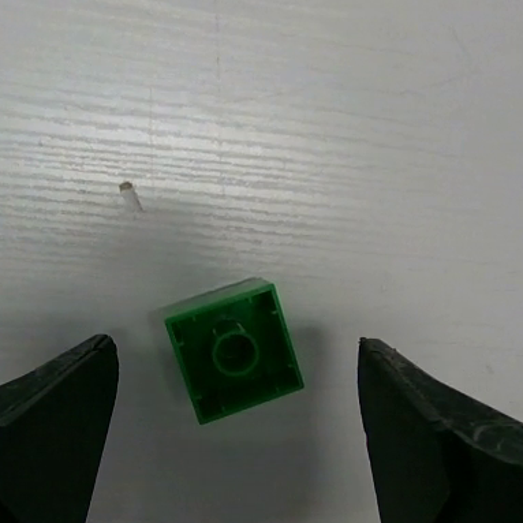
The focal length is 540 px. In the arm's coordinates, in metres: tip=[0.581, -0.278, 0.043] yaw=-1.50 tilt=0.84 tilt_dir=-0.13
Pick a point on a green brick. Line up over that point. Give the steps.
Green brick: at (230, 335)
Where the gripper would land: (234, 348)
Offset right in the image ≈ -0.002 m
Offset up in the image ≈ 0.004 m
Image right, in the arm's axes = (cos(yaw), sin(yaw)) = (cos(-1.50), sin(-1.50)) = (0.071, -0.997)
Image up, in the arm's axes = (-sin(yaw), cos(yaw)) = (0.997, 0.071)
Move = offset right × image right + offset up × image up = -0.002 × (0.071, -0.997) + 0.004 × (0.997, 0.071) = (0.004, 0.002) m
Goal = tip + move = (0.581, -0.278) + (0.004, 0.002) = (0.585, -0.276) m
Distance to move = √(0.004² + 0.002²) = 0.004 m
Lined up already (within 0.02 m)? 0.004 < 0.02, so yes
